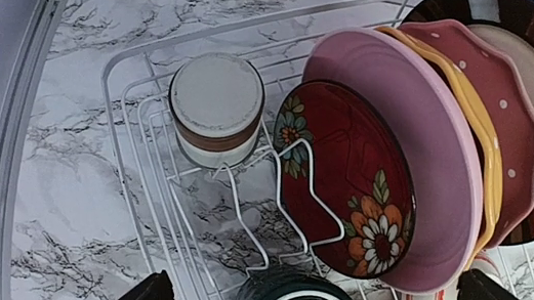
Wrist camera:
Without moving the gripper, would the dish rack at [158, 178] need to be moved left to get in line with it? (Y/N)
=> N
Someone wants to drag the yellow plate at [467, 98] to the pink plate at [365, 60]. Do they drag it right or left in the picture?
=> left
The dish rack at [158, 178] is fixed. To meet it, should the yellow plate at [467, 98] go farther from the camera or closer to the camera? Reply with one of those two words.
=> farther
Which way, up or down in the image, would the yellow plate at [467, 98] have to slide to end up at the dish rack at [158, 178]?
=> down
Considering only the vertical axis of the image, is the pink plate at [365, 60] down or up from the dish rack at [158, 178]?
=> up
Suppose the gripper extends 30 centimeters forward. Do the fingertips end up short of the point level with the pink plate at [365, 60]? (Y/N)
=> N
